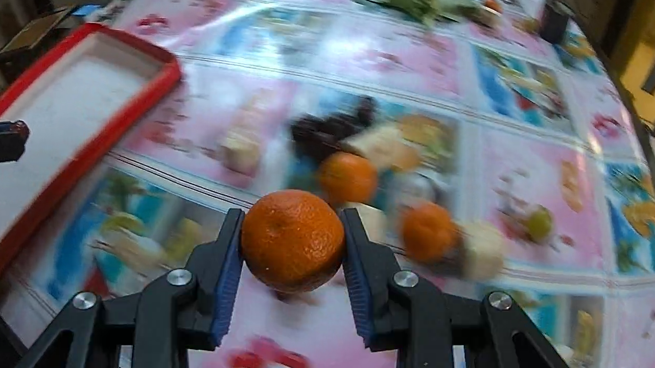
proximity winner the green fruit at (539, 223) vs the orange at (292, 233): The orange
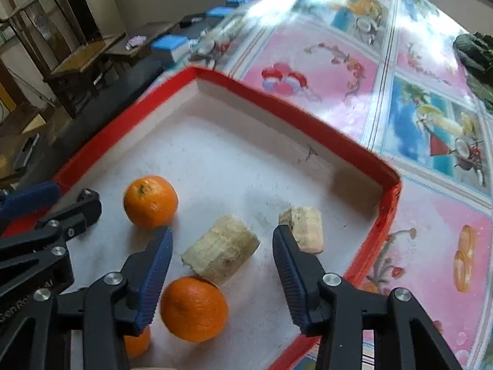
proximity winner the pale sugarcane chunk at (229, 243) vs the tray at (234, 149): The pale sugarcane chunk
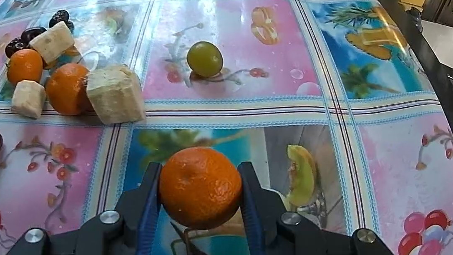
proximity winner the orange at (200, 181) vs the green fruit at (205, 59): The orange
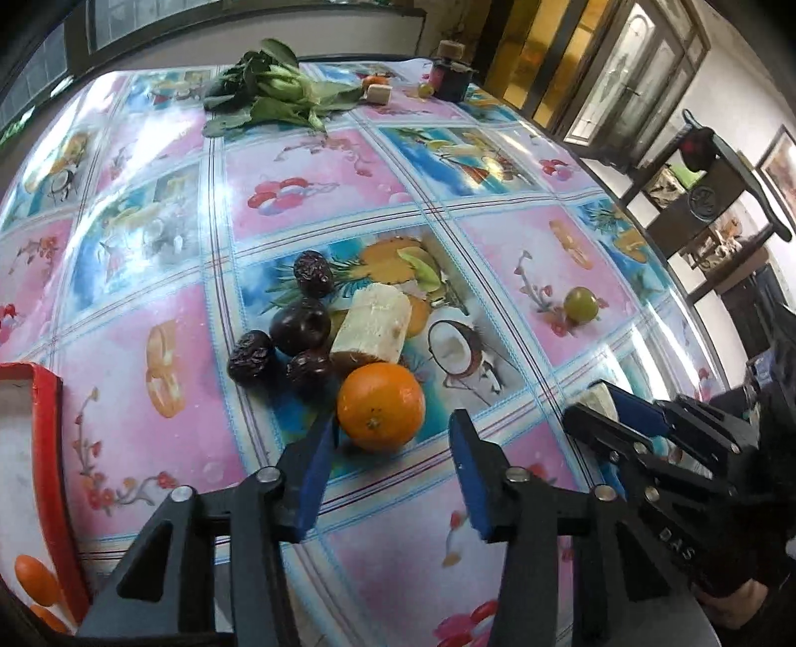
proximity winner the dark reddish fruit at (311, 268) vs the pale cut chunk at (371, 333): The pale cut chunk
